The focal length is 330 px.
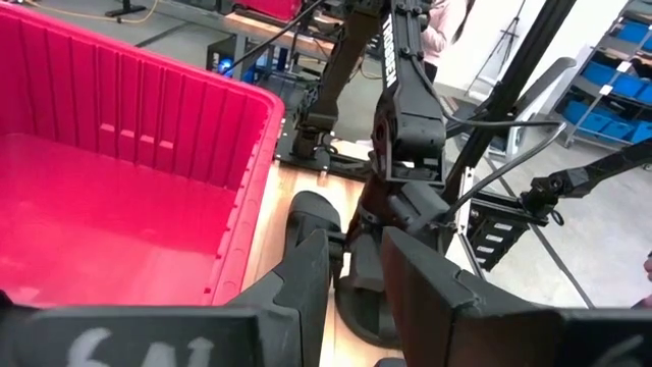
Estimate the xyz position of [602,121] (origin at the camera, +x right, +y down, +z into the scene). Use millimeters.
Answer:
(4083, -964, 4849)

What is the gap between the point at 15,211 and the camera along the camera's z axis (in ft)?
1.437

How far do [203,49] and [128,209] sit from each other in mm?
3840

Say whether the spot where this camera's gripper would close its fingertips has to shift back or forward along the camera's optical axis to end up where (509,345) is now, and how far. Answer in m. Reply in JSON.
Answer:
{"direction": "back", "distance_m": 0.066}

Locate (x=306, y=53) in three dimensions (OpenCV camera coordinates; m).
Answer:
(-0.122, -0.737, 1.822)

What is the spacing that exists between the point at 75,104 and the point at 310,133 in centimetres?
42.4

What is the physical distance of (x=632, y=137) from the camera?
4838 millimetres

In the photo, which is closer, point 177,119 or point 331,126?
point 177,119

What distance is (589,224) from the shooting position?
324.4 cm

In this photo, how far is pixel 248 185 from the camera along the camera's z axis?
1.111ft

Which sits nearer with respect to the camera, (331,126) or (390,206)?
(390,206)

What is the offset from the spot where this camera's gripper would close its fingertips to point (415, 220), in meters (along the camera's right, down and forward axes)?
(0.077, 0.015, 0.221)

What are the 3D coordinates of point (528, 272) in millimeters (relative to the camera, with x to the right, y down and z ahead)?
(1445, 621, 2361)

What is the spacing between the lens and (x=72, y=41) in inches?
18.59

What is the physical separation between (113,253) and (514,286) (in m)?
2.410

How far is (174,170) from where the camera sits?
1.951 feet

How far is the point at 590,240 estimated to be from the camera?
3.003 m

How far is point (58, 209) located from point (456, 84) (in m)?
5.662

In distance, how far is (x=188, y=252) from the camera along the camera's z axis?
48.1 cm

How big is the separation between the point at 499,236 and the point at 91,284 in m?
0.898

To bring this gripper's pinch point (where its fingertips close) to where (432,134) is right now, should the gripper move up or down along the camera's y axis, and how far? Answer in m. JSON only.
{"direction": "up", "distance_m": 0.077}

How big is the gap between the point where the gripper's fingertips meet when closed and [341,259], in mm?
361

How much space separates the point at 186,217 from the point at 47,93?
29.3cm

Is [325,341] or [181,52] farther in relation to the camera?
[181,52]

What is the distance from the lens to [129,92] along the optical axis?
514mm

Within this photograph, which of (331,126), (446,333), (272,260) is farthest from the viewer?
(331,126)

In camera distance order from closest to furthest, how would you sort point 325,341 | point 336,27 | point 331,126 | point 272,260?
point 325,341 → point 272,260 → point 331,126 → point 336,27
